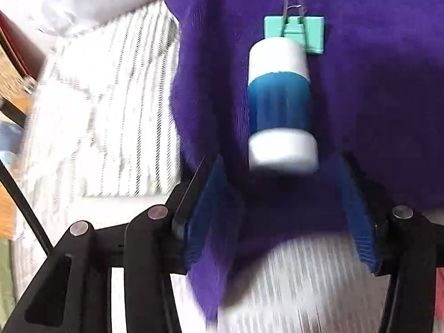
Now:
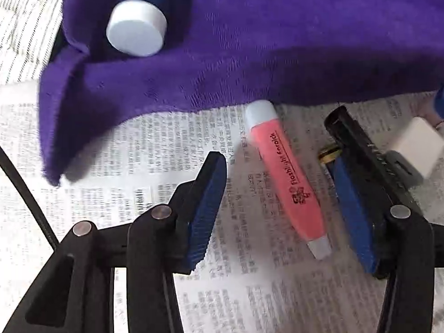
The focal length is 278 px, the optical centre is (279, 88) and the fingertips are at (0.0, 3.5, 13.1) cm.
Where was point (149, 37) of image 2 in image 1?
[303, 168]
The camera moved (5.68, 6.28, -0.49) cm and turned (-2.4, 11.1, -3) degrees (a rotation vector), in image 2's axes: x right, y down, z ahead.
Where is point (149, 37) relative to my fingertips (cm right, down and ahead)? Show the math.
In image 1: (303, 168)
Lens distortion: large, but it mostly cancels out here
Without the rotation = (303, 168) rotated by (2.4, -11.1, 3) degrees = (245, 155)
Parallax in y = 155 - 37 = 118 px
Pixels from centre = 155 - 88 = 67 px
Depth = (focal length * move down - pixels from centre * move ahead) / parallax = (278 * 6.28 - 67 * (-0.49)) / 118 = (1745.84 - (-32.83)) / 118 = 1778.67 / 118 = 15.1 cm
Right of the camera ≈ -7.8 cm
Down from the camera ≈ -3.0 cm
From the fingertips = (right, down, depth) - fingertips = (-7.8, -3.0, 15.1) - (0.0, 3.5, 13.1) = (-7.8, -6.5, 2.0) cm
If I closed now, would that point be between the fingertips? no
